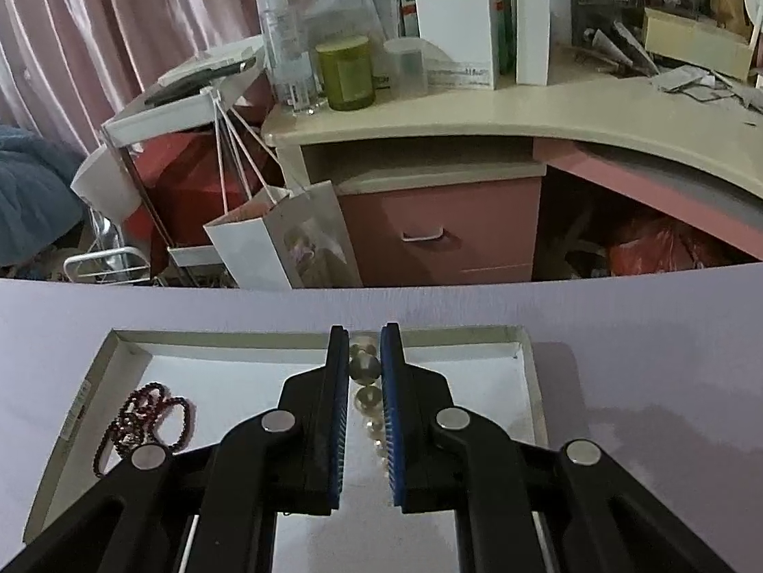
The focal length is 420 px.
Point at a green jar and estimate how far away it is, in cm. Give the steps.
Position in the image: (346, 72)
Endpoints: (320, 78), (373, 70)
Size in pixels = sqrt((373 - 320)^2 + (78 - 70)^2) = 54 px
True size: about 7.5 cm
Distance = focal length * true size / size in pixels = 420 * 7.5 / 54 = 58.3 cm
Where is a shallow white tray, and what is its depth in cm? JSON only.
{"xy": [531, 391], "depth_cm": 20.4}
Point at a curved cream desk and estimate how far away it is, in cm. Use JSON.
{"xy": [640, 116], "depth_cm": 47.1}
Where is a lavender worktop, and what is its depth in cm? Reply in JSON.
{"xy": [674, 391], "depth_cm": 19.2}
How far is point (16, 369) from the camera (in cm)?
29.3
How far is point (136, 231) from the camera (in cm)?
69.1
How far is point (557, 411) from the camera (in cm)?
20.7
